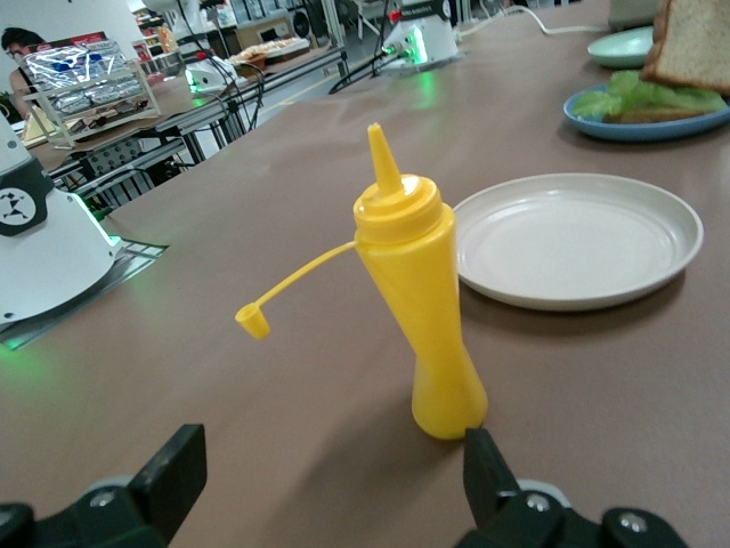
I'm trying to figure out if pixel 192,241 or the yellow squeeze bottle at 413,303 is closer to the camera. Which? the yellow squeeze bottle at 413,303
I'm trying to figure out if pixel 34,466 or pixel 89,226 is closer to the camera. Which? pixel 34,466
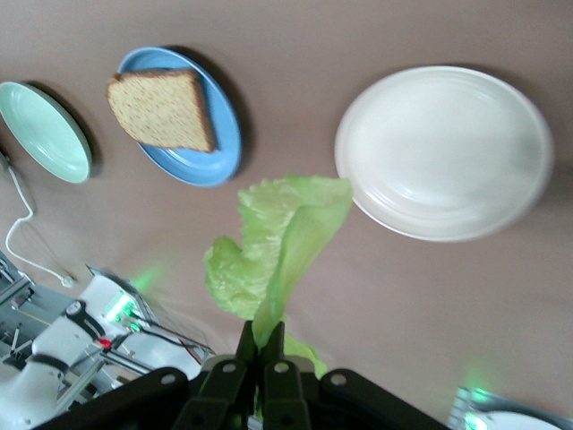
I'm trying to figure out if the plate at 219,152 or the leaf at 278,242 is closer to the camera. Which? the leaf
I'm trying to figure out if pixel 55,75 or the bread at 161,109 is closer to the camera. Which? the bread at 161,109
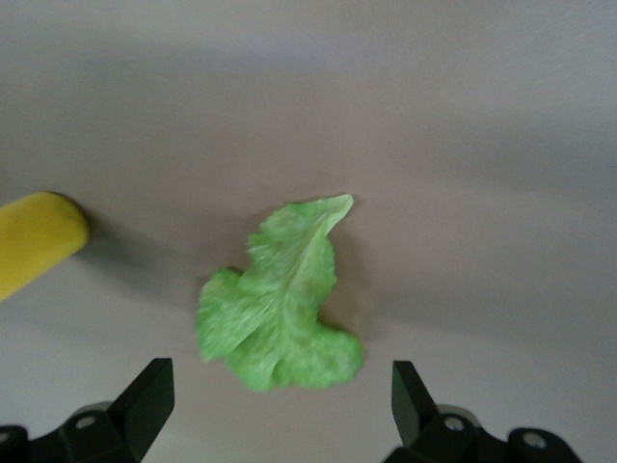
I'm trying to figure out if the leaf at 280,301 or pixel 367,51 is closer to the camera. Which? pixel 367,51
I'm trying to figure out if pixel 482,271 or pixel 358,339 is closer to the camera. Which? pixel 482,271
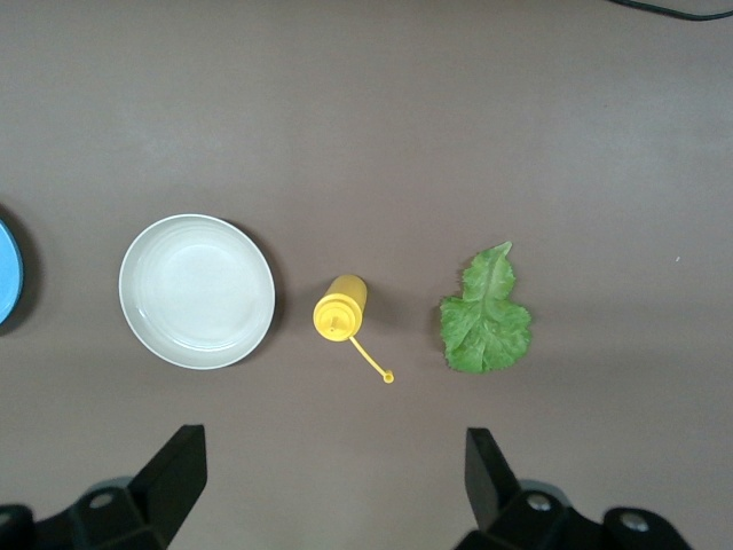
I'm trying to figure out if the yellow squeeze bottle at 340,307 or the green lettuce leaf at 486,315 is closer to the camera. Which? the yellow squeeze bottle
